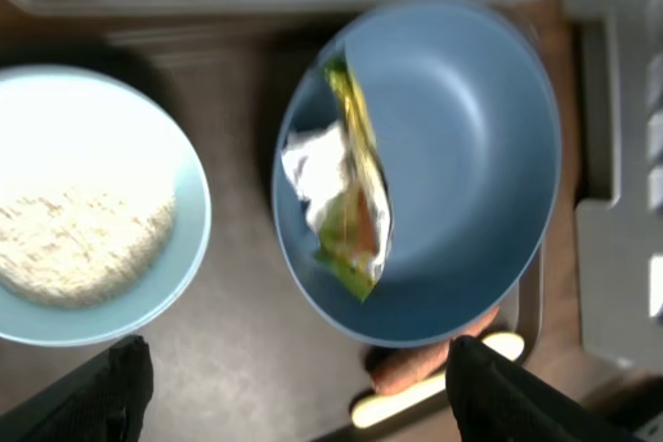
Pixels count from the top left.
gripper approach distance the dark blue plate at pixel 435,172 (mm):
210
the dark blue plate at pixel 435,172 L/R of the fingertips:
right
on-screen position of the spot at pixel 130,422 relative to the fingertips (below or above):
below
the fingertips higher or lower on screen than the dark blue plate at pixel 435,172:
lower
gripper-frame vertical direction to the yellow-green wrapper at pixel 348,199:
down
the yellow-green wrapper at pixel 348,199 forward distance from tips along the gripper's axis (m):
0.150
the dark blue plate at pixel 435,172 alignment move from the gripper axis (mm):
right by 100 and down by 34
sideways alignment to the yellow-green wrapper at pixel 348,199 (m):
right by 0.030
